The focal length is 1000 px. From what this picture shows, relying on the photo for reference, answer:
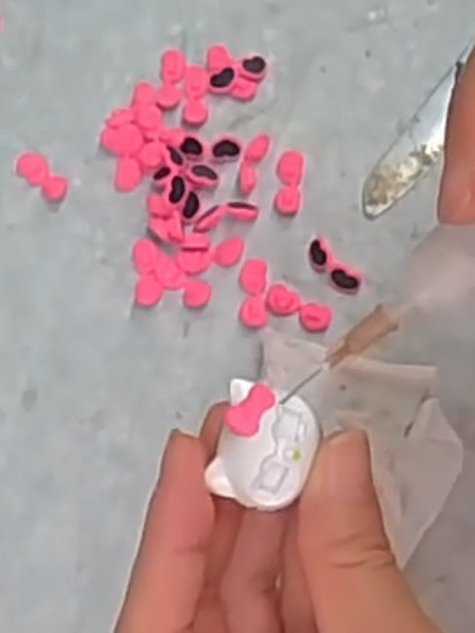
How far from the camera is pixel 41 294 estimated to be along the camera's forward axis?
14.33 inches

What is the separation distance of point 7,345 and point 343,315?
117mm

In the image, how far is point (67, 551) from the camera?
1.108ft

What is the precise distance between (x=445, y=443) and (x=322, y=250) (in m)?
0.08

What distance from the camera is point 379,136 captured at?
375 mm

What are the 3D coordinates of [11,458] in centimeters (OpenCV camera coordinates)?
(-7.5, 4.7, 34.7)

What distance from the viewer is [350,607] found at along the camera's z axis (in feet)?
0.66

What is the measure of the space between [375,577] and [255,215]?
0.18 meters

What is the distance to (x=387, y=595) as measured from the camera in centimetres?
20.2

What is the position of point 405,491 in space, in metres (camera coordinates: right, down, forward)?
(0.056, 0.058, 0.328)

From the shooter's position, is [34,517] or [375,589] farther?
[34,517]

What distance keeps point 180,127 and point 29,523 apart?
15.2cm

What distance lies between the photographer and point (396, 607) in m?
0.20

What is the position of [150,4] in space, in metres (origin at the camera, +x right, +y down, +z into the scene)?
(-0.035, -0.126, 0.400)

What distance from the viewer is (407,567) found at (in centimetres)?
32.5

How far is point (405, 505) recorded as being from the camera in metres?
0.33

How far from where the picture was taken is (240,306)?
358mm

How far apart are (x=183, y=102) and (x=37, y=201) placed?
0.217 feet

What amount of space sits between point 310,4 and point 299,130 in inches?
2.25
